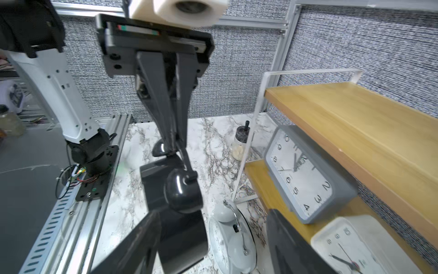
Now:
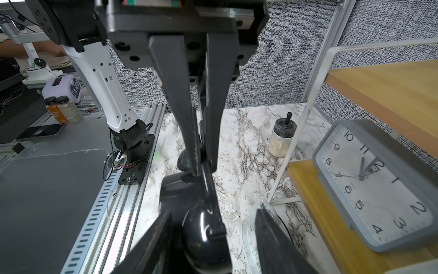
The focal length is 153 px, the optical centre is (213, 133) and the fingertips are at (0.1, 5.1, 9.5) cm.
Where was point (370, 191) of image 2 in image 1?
[301, 179]
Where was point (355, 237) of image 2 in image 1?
[293, 217]
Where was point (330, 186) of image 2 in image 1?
[276, 179]
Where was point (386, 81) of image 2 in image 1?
[301, 98]
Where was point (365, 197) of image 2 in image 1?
[298, 184]
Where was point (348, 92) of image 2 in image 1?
[278, 105]
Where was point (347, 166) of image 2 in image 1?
[286, 161]
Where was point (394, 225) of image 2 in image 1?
[315, 201]
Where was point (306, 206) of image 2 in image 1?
[260, 199]
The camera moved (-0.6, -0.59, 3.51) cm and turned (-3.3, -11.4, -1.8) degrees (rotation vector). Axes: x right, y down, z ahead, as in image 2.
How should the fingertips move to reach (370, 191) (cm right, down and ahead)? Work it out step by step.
In image 1: (301, 179)
Lens distortion: small
Corrected for the turn = (301, 179) rotated by (3.3, 11.4, 1.8) degrees = (344, 179)
Shift in x = 344 - 370 = -26 px
Pixels from centre = 344 - 213 = 131 px
Depth = (focal length · move right - pixels from centre · move ahead) / shift = (153 · (-0.6) - 131 · 3.51) / (-26) = (-91.8 - 459.81) / (-26) = -551.61 / (-26) = 21.2 cm
Right of the camera ≈ 21.8 cm
Down from the camera ≈ 7.6 cm
From the fingertips = (right, down, depth) - fingertips = (21.8, 7.6, 21.2) - (0.1, 5.1, 9.5) = (21.7, 2.5, 11.7) cm
Between the fingers? no
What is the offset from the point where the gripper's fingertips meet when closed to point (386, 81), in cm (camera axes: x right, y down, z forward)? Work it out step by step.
In image 1: (301, 98)
Lens distortion: small
Corrected for the turn = (301, 98) rotated by (3.3, 11.4, 1.8) degrees = (351, 86)
Shift in x = 351 - 386 = -35 px
Pixels from centre = 351 - 213 = 138 px
Depth = (focal length · move right - pixels from centre · move ahead) / shift = (153 · (-0.6) - 138 · 3.51) / (-35) = (-91.8 - 484.38) / (-35) = -576.18 / (-35) = 16.5 cm
Right of the camera ≈ 18.7 cm
Down from the camera ≈ -5.1 cm
From the fingertips = (right, down, depth) - fingertips = (18.7, -5.1, 16.5) - (0.1, 5.1, 9.5) = (18.6, -10.2, 7.0) cm
Between the fingers? no
